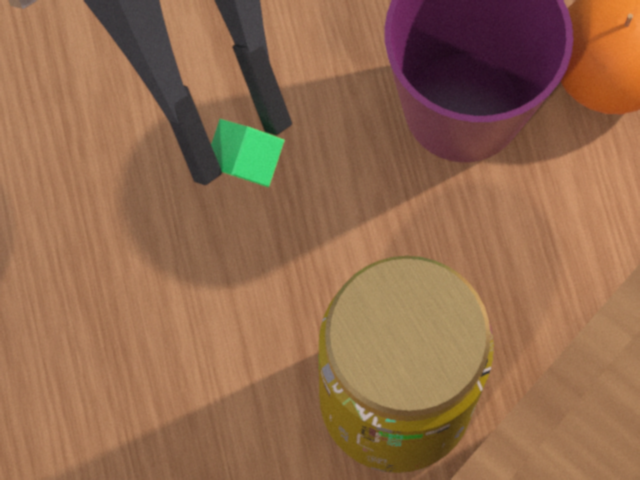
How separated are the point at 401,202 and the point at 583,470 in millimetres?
441

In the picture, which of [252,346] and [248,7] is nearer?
[248,7]

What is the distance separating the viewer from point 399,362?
70.9 centimetres

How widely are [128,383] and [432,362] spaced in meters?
0.19

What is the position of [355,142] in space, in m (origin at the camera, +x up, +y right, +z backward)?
(0.049, 0.018, -0.875)

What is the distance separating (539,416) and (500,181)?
0.44 metres

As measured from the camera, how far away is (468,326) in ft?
2.34

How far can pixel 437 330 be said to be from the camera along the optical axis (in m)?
0.71

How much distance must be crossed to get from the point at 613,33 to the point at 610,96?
0.102 feet

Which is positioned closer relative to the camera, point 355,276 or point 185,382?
point 355,276

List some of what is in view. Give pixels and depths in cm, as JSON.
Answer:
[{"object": "cup", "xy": [475, 69], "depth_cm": 88.2}, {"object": "jar", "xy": [402, 363], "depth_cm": 70.9}]

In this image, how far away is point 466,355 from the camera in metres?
0.71

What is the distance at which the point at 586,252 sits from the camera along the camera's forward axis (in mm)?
858

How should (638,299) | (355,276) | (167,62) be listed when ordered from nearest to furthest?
(638,299)
(167,62)
(355,276)

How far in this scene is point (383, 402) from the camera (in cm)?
70.4

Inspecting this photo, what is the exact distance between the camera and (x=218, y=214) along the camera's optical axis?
34.01 inches

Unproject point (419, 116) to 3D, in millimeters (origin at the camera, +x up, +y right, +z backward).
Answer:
(58, 47, -814)

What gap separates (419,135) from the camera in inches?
33.68
